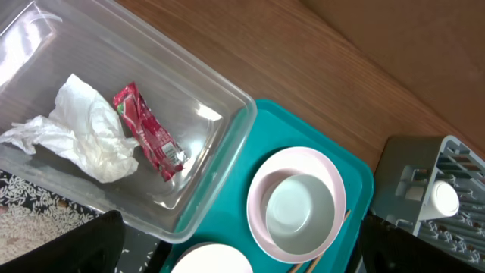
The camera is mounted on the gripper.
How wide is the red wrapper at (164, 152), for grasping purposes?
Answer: 0.034 m
